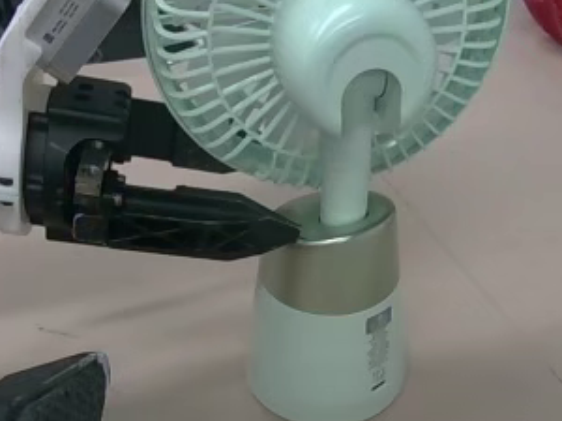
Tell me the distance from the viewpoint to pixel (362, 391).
32.2 centimeters
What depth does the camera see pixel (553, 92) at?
59.6 centimeters
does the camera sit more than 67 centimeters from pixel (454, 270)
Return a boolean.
false
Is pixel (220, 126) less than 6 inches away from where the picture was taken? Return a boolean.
false
